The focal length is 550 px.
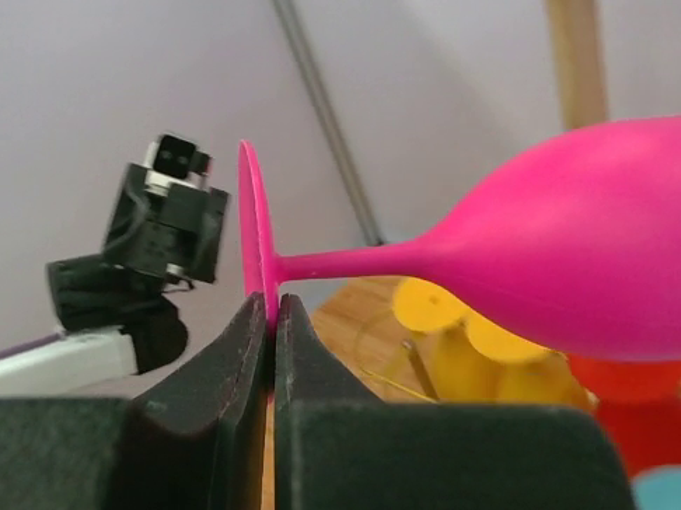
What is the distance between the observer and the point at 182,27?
0.855m

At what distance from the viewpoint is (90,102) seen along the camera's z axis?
2.596 feet

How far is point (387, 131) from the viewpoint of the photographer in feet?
3.289

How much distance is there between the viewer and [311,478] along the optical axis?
32 millimetres

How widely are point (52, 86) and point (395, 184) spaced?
24.97 inches

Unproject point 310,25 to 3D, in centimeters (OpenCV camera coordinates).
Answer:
(-5.4, -41.1, 96.1)

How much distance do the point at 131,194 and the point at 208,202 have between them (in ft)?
0.238

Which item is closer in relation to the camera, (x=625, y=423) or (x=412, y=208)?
(x=625, y=423)

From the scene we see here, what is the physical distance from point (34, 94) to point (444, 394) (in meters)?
0.679

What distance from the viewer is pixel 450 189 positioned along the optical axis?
3.230ft

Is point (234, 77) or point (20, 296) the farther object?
point (234, 77)

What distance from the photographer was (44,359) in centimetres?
50.9

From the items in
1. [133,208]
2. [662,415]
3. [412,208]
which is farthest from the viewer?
[412,208]

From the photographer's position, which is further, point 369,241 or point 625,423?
point 369,241

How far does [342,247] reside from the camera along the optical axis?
1.199 meters

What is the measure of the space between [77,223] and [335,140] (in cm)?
52.1

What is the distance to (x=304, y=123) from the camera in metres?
1.058

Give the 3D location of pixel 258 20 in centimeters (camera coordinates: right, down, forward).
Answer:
(-14.5, -41.5, 94.1)

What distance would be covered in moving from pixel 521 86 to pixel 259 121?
46.3cm

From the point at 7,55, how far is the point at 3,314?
0.377 m

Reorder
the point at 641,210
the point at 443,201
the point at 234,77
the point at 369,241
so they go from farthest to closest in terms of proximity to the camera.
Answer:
the point at 369,241, the point at 443,201, the point at 234,77, the point at 641,210

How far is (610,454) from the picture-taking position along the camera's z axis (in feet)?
0.114

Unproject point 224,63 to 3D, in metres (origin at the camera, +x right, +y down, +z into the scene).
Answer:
(-0.200, -0.331, 0.919)
